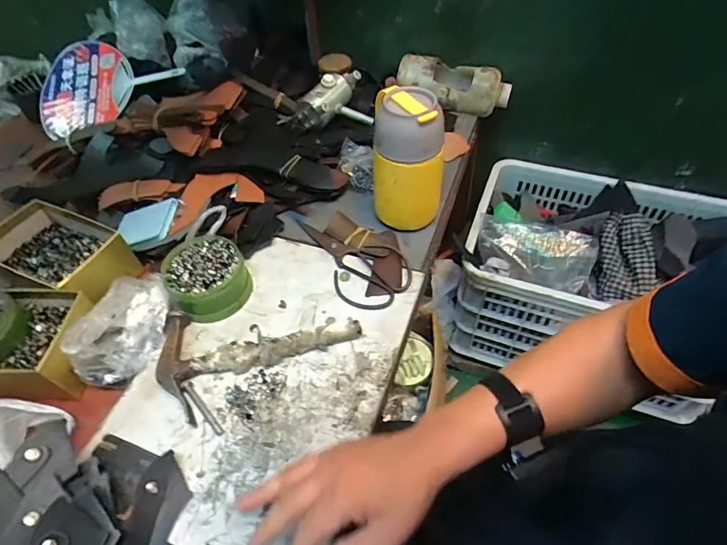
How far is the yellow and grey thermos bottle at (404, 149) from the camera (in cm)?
59.6
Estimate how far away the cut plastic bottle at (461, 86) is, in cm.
83.2
